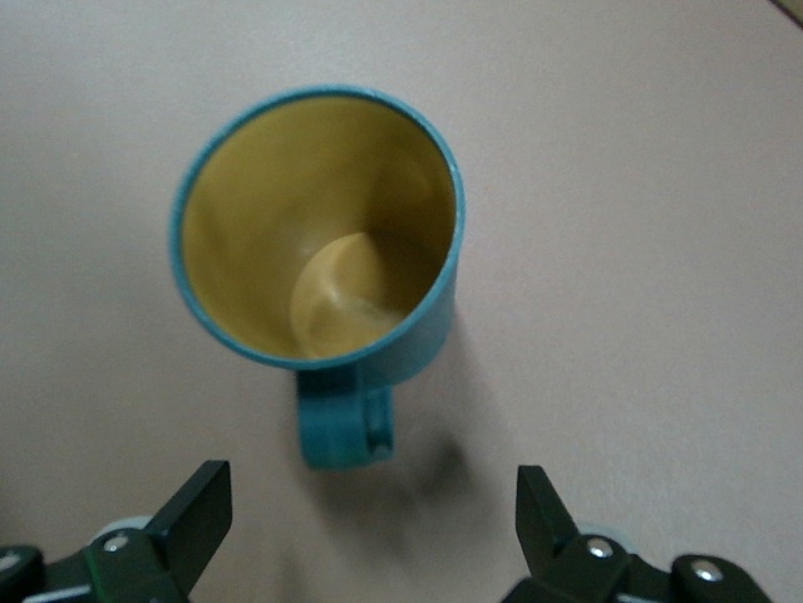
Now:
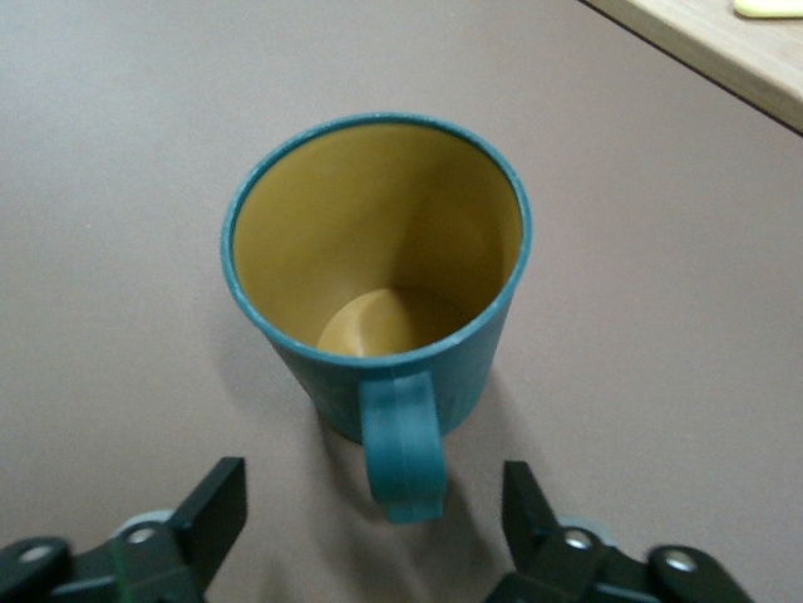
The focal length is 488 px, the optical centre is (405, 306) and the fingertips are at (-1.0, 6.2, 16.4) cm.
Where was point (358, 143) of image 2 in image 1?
[305, 115]
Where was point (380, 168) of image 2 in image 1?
[332, 136]
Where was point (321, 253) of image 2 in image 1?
[286, 213]
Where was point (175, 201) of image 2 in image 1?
[156, 128]
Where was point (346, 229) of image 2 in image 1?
[309, 188]
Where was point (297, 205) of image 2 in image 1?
[252, 177]
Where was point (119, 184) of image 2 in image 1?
[101, 106]
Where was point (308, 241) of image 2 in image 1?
[268, 206]
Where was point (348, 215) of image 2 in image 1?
[308, 177]
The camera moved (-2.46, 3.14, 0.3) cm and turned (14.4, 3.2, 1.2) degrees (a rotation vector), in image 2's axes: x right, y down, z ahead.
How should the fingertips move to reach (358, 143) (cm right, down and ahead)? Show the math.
In image 1: (305, 115)
Lens distortion: small
With the camera's turn undone = (305, 115) rotated by (-14.4, -3.2, -1.2) degrees = (281, 247)
Parallax in y = 247 - 143 = 104 px
Pixels from centre = 247 - 306 = -59 px
Depth = (focal length × move down - pixels from centre × move ahead) / parallax = (488 × 3.14 - (-59) × 0.3) / 104 = (1532.32 - (-17.7)) / 104 = 1550.02 / 104 = 14.9 cm
Right of the camera = (x - centre x) × depth / focal length = (358 - 405) × 14.9 / 488 = -1.4 cm
Down from the camera = (y - centre y) × depth / focal length = (143 - 306) × 14.9 / 488 = -5.0 cm
Offset = (right, down, depth) - fingertips = (-1.4, -5.0, 14.9) - (-1.0, 6.2, 16.4) = (-0.4, -11.2, -1.5) cm
Would the fingertips close on that exact spot? no
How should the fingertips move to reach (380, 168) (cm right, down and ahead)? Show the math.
In image 1: (332, 136)
Lens distortion: small
With the camera's turn undone = (332, 136) rotated by (-14.4, -3.2, -1.2) degrees = (306, 266)
Parallax in y = 266 - 168 = 98 px
Pixels from centre = 266 - 306 = -40 px
Depth = (focal length × move down - pixels from centre × move ahead) / parallax = (488 × 3.14 - (-40) × 0.3) / 98 = (1532.32 - (-12)) / 98 = 1544.32 / 98 = 15.8 cm
Right of the camera = (x - centre x) × depth / focal length = (380 - 405) × 15.8 / 488 = -0.8 cm
Down from the camera = (y - centre y) × depth / focal length = (168 - 306) × 15.8 / 488 = -4.5 cm
Offset = (right, down, depth) - fingertips = (-0.8, -4.5, 15.8) - (-1.0, 6.2, 16.4) = (0.2, -10.7, -0.6) cm
Would the fingertips close on that exact spot? no
